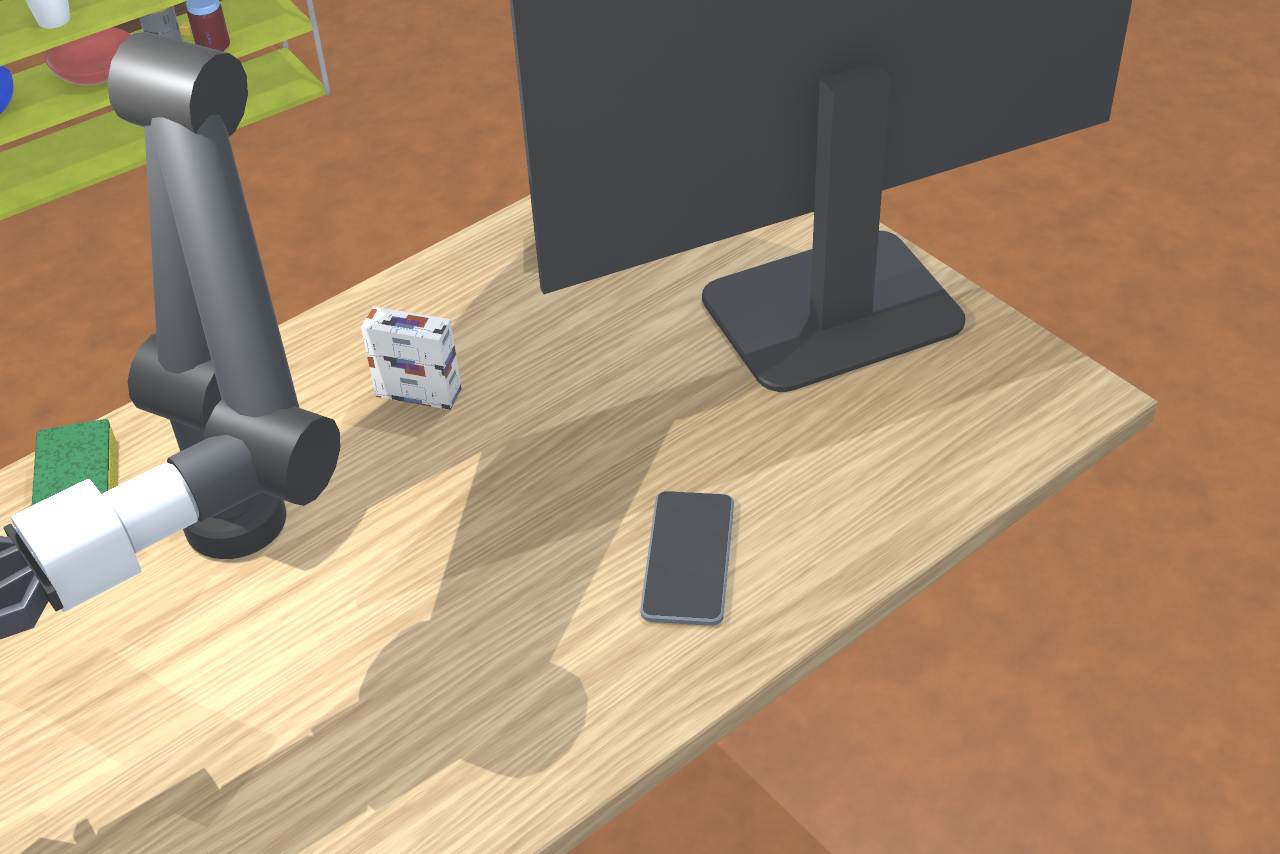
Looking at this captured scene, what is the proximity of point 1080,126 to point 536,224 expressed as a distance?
1.827ft

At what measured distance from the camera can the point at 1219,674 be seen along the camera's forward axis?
2.32m

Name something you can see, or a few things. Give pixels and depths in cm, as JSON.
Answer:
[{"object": "phone", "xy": [688, 558], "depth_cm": 141.9}]

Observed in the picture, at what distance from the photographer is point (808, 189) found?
1.52 metres

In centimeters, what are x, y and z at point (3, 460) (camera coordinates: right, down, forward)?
(-102.7, 5.4, 270.6)

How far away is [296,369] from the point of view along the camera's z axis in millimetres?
1616

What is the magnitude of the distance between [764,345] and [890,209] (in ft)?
5.07

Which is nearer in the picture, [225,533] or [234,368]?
[234,368]

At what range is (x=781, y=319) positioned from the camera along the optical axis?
162.4cm

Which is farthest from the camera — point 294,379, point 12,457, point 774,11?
point 12,457

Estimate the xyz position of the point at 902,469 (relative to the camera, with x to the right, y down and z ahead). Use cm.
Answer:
(23.3, 3.8, 149.2)

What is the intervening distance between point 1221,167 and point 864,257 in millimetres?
1811

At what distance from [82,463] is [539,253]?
448 mm

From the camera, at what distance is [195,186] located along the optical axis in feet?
3.96

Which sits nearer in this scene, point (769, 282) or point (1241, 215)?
point (769, 282)

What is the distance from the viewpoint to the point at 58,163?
10.675ft

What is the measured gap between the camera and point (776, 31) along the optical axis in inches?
54.52

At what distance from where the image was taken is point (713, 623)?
1.37 meters
